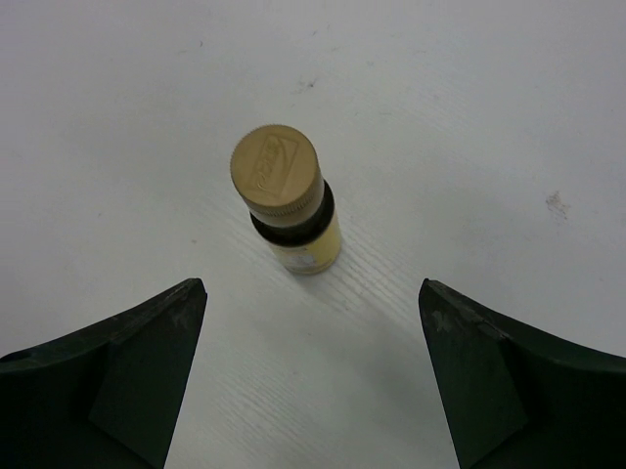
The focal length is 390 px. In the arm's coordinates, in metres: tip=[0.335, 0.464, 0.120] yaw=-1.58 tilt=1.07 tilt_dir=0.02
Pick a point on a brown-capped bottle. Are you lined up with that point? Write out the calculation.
Brown-capped bottle: at (286, 192)
Spot straight below the gripper: (320, 299)
Gap right in the picture ~ -0.005 m
Gap up in the picture ~ 0.025 m
Picture right, in the arm's axes = (cos(yaw), sin(yaw)) = (cos(-1.58), sin(-1.58)) = (-0.009, -1.000)
Picture up, in the arm's axes = (-sin(yaw), cos(yaw)) = (1.000, -0.009)
Move = gap right * picture right + gap up * picture up = -0.005 * (-0.009, -1.000) + 0.025 * (1.000, -0.009) = (0.025, 0.005) m
New position = tip + move = (0.335, 0.464) + (0.025, 0.005) = (0.360, 0.469) m
Length of the move = sqrt(0.025**2 + 0.005**2) = 0.025 m
Lined up (within 0.02 m)? 0.025 >= 0.02, so no
